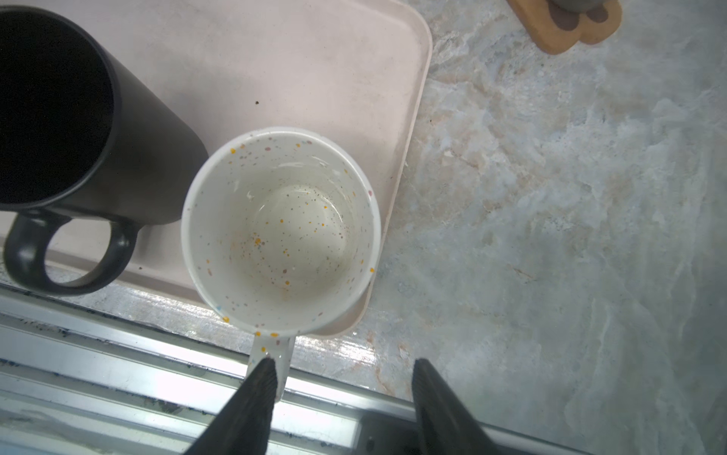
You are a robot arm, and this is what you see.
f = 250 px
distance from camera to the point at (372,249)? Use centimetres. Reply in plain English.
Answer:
The distance from the camera to the point at (372,249) is 12.0 cm.
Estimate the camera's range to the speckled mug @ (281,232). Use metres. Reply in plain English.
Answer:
Along the camera's viewing axis, the speckled mug @ (281,232) is 0.205 m out.
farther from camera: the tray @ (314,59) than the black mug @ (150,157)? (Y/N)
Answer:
Y
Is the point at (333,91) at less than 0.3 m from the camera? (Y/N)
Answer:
Y
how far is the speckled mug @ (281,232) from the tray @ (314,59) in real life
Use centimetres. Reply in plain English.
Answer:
A string stretched from the tray @ (314,59) to the speckled mug @ (281,232) would measure 14.1 cm.
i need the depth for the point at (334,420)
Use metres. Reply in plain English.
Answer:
The point at (334,420) is at a depth of 0.207 m.
